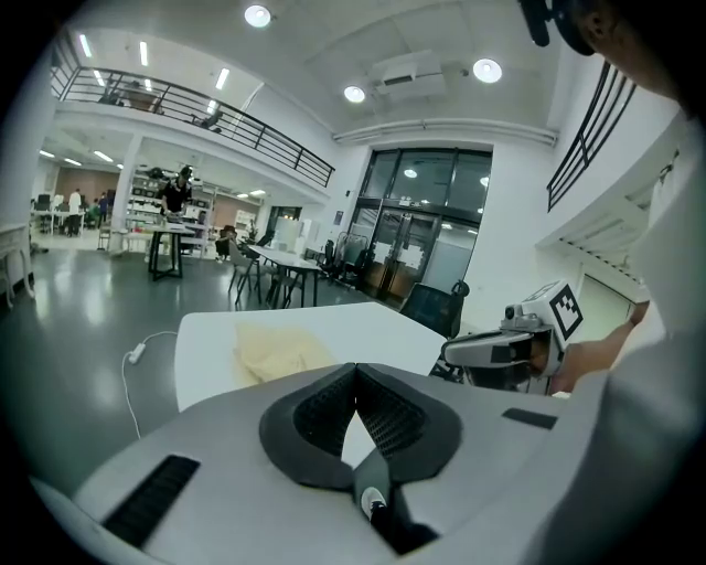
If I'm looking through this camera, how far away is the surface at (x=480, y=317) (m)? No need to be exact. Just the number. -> 2.9
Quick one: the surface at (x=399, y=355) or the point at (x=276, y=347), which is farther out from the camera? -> surface at (x=399, y=355)
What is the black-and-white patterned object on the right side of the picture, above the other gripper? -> A cube with a square marker
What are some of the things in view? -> Tables, chairs, glass doors, ceiling lights, railings, people, a yellowish cloth-like item, a white cable and grippers
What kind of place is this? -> A large indoor workspace with a balcony
